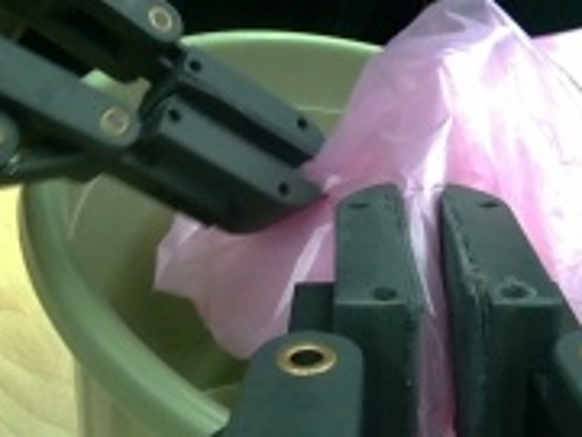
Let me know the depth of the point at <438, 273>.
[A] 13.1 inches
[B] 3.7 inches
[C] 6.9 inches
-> [B]
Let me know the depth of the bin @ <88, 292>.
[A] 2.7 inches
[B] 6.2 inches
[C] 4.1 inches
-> [B]
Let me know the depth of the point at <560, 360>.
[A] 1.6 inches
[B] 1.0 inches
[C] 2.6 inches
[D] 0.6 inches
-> [C]
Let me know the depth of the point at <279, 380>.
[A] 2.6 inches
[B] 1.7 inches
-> [A]
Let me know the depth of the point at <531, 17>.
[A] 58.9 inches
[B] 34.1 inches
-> [A]
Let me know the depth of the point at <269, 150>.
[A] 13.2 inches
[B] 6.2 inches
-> [B]
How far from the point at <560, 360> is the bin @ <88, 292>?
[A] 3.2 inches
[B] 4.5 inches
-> [B]
